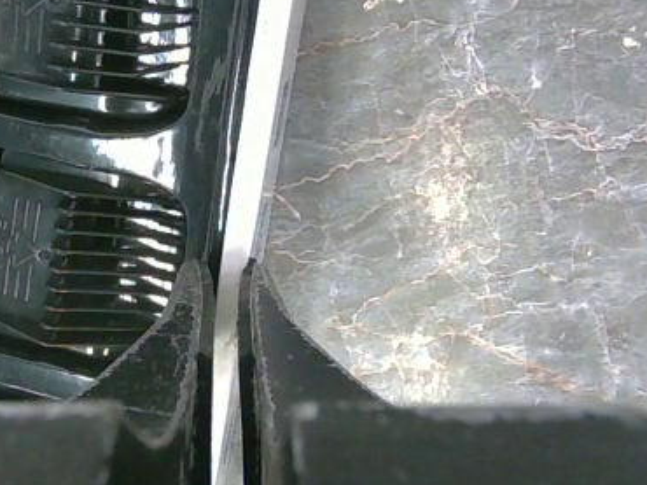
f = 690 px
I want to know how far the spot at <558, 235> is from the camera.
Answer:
Maybe 20.3 centimeters.
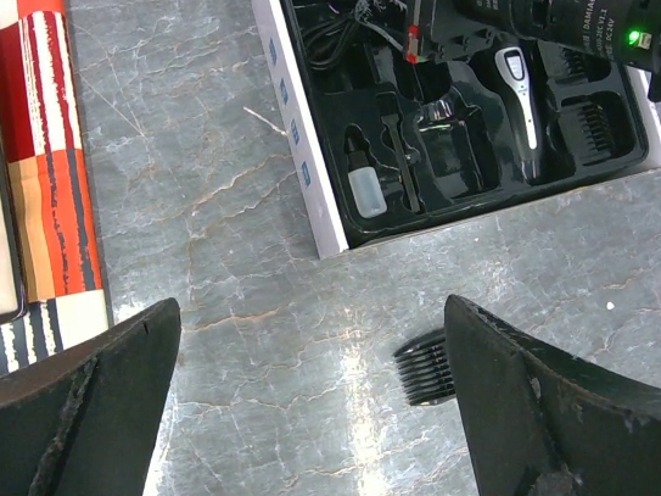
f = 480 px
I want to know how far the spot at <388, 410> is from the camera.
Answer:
Maybe 35.1 centimeters.
